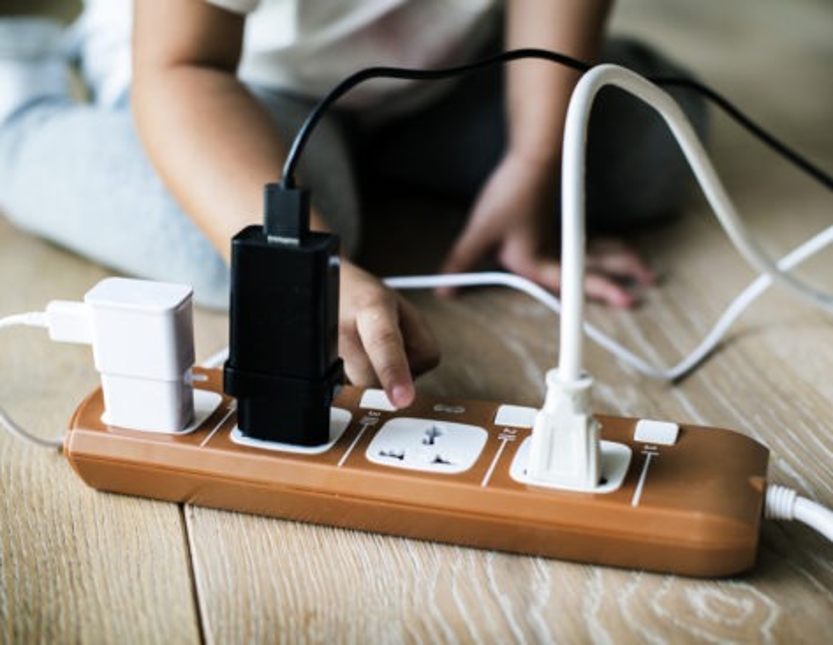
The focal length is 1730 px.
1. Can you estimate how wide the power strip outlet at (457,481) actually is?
5.5 centimeters
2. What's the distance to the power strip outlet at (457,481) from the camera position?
67.5 centimeters
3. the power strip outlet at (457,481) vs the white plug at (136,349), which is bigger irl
the power strip outlet
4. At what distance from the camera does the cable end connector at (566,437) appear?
66.2 centimeters
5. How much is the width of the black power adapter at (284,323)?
4.2 centimeters
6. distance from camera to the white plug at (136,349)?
69.4 centimeters
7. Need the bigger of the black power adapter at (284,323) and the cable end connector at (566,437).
the black power adapter
